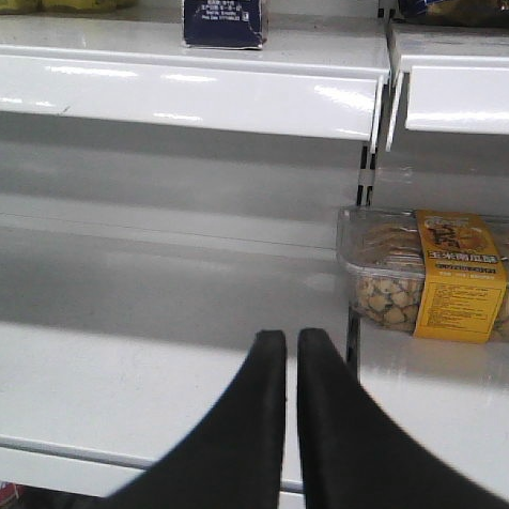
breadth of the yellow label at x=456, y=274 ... 7.3 cm
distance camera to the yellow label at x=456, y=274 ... 50.0 cm
